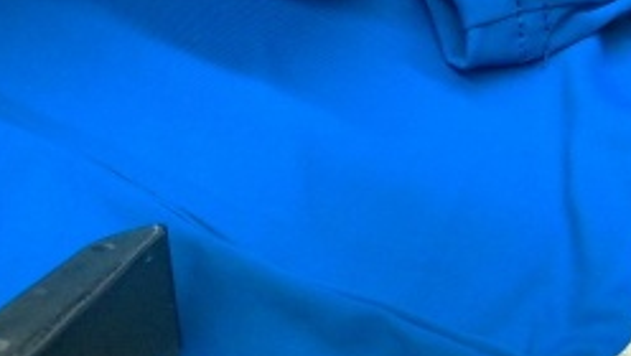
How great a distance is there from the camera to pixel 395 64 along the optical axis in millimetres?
109

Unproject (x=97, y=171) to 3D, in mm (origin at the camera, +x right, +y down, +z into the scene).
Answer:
(-37, -1, 101)

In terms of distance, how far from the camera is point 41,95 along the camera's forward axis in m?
0.11

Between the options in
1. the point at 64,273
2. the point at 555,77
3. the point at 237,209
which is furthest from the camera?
the point at 555,77

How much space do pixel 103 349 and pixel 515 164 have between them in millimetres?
79

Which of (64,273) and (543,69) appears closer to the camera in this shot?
(64,273)

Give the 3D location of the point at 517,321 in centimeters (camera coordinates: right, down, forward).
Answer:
(3.5, 2.5, 9.2)

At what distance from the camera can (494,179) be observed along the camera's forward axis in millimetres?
105

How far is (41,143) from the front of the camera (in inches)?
4.14

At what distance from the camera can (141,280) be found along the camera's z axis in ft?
0.24

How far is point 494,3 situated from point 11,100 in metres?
0.10

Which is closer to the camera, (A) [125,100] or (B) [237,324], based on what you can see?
(B) [237,324]

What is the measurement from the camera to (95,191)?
9.9 cm

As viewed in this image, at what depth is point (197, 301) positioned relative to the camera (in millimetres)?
87

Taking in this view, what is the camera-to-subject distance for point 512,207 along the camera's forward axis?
0.10m

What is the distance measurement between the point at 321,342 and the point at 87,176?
0.05 metres

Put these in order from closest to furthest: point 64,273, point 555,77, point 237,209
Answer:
point 64,273, point 237,209, point 555,77

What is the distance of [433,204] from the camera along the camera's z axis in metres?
0.10

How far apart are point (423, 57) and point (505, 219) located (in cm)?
3.6

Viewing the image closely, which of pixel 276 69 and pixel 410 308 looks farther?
pixel 276 69

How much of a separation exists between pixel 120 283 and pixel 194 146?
0.04 m

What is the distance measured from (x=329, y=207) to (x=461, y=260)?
0.080 ft

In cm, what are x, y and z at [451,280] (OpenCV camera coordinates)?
(2.2, 1.7, 8.7)
